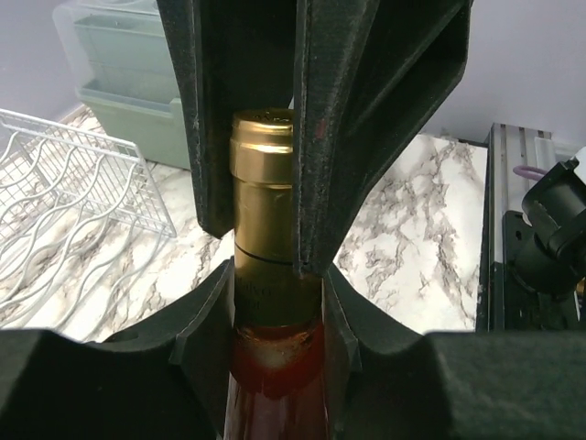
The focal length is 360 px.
**Question:** Which one's further back, point (222, 374) or point (55, 90)?
**Answer:** Point (55, 90).

**Question:** Which one's further back, point (260, 260) or point (545, 113)?
**Answer:** Point (545, 113).

**Question:** Which one's further back, point (160, 161) or point (334, 142)?
**Answer:** Point (160, 161).

**Question:** Distance of point (505, 38) from camera < 30 inches? Answer yes or no.
**Answer:** Yes.

